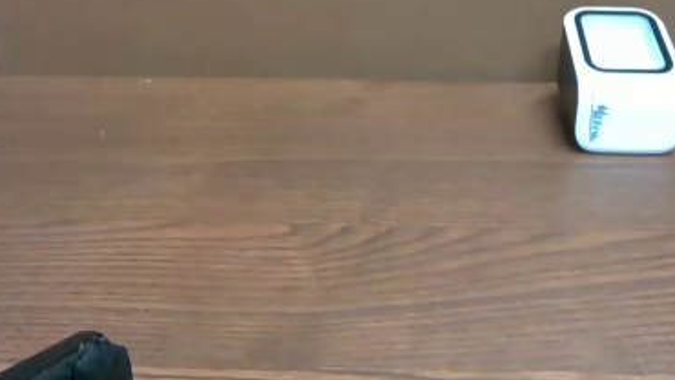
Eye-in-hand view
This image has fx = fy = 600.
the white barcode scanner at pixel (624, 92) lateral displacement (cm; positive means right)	18
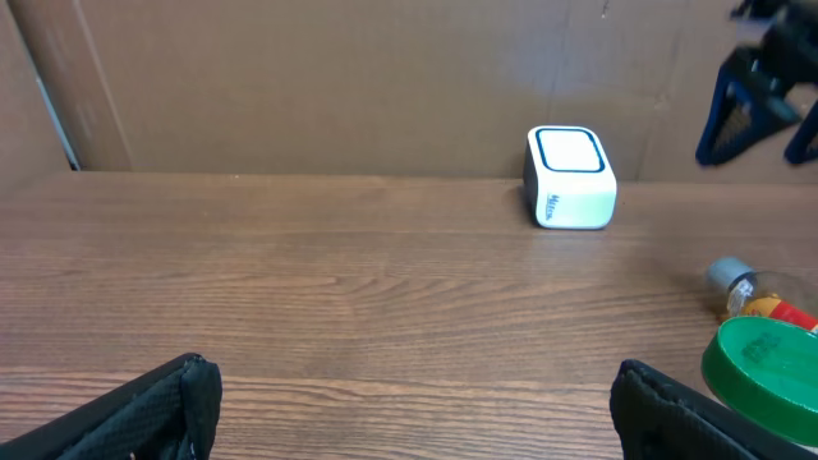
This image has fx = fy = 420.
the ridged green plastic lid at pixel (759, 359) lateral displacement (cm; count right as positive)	18
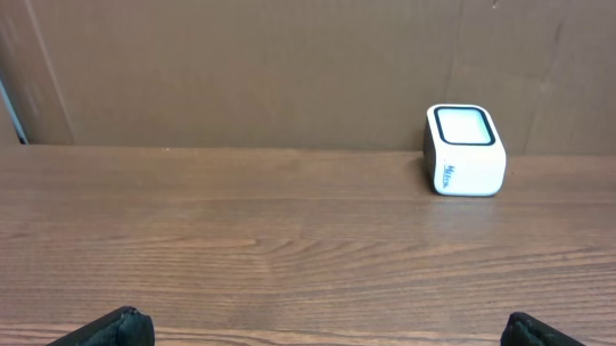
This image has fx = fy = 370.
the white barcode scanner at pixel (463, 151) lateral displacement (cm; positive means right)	18
